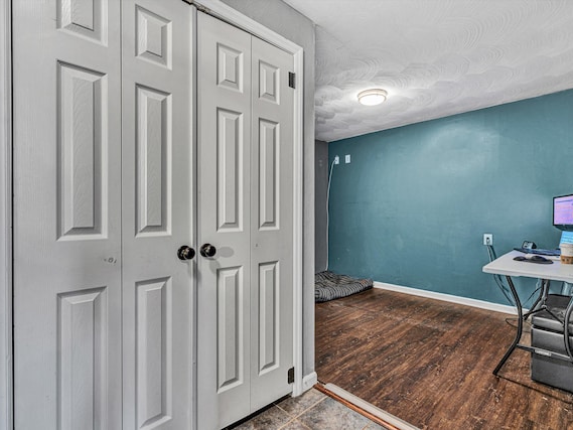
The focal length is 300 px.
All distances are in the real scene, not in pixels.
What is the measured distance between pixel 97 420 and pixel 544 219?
12.5ft

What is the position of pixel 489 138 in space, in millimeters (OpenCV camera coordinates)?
(2244, -844, 3287)

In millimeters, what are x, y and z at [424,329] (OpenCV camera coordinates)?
(1283, 1065, 2784)

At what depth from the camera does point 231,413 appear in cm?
148

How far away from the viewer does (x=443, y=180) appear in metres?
3.66

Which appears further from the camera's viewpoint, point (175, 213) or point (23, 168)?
point (175, 213)

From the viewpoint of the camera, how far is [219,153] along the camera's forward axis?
4.69 feet

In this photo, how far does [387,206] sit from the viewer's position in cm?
422

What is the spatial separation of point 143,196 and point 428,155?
3.55 meters

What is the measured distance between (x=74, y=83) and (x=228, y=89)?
61cm

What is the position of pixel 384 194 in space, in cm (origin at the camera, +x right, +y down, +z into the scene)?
(138, -28, 425)

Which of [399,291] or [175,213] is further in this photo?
[399,291]

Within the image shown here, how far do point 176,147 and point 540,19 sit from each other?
7.48 ft

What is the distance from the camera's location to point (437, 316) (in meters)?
3.12

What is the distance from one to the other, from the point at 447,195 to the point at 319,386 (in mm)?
2814

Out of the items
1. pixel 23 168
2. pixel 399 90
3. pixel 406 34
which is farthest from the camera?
pixel 399 90

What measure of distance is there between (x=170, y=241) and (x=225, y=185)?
1.16 feet

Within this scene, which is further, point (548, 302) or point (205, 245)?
point (548, 302)

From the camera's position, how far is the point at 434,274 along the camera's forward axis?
3750mm

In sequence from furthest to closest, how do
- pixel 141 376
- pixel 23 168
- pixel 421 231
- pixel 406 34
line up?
1. pixel 421 231
2. pixel 406 34
3. pixel 141 376
4. pixel 23 168

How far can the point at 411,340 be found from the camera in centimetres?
255

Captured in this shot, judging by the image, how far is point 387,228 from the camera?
4.22m

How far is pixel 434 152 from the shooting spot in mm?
3725
